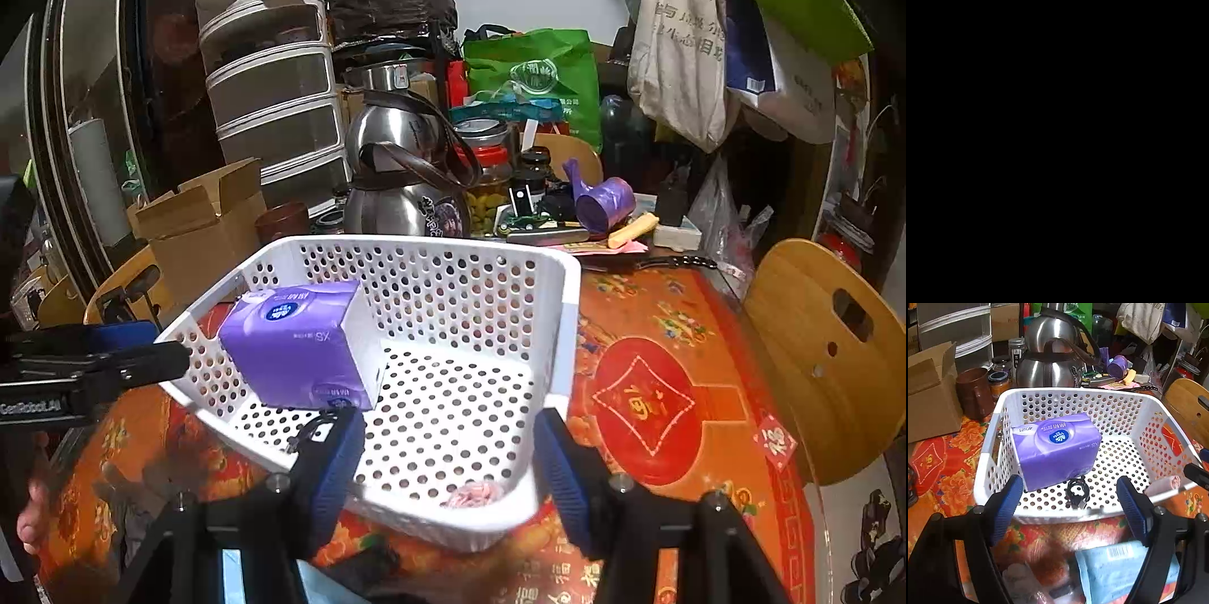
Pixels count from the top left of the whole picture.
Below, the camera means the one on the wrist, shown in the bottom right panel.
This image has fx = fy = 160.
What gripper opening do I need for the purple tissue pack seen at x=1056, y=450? 0.115 m.
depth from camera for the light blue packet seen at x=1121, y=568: 0.139 m.
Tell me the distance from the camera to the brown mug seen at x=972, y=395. 0.310 m.
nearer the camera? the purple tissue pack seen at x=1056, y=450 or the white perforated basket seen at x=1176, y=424 The purple tissue pack.
